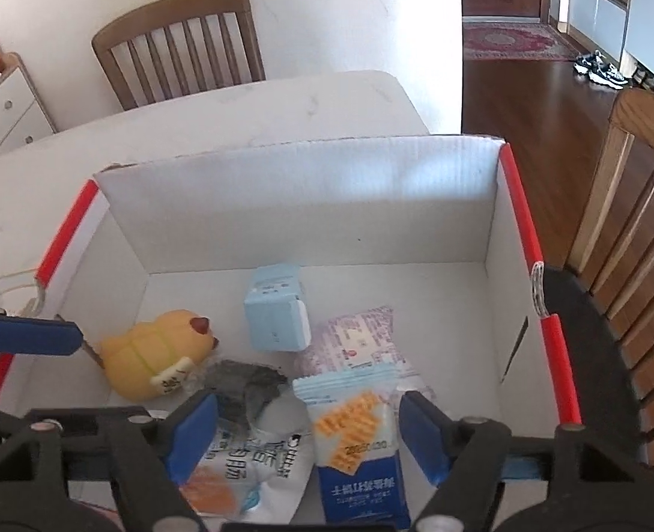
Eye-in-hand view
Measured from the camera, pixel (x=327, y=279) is 33.3 cm away.
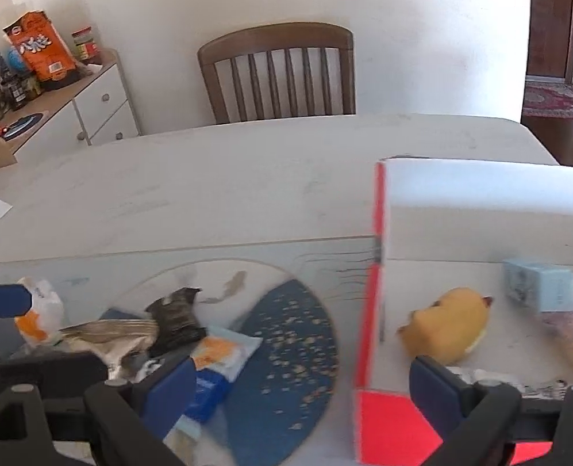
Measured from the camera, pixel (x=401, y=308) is 35.6 cm away.
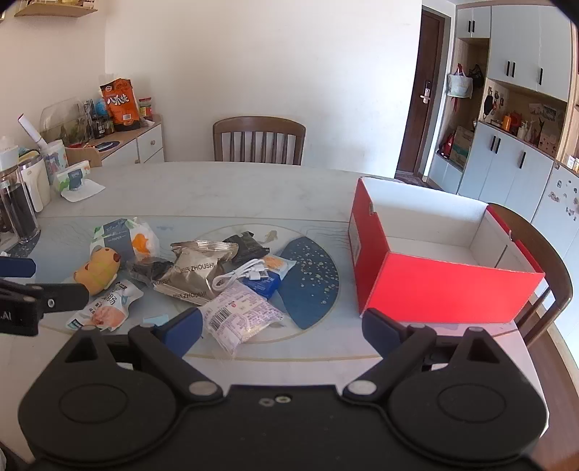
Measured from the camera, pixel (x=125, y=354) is 7.6 cm away.
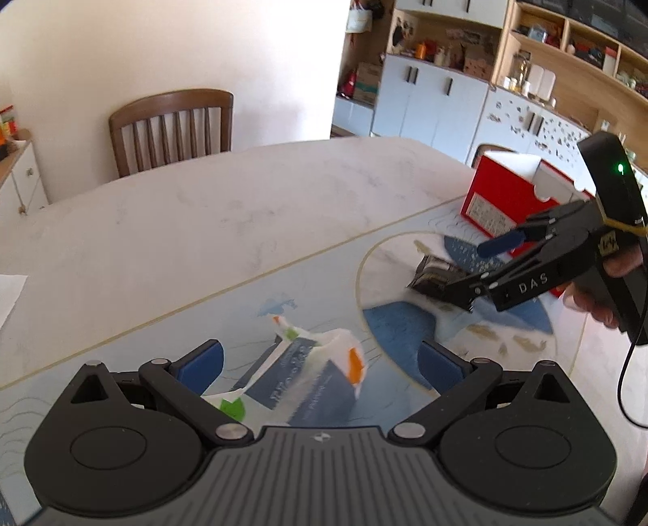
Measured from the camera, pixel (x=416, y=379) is 22.6 cm away.
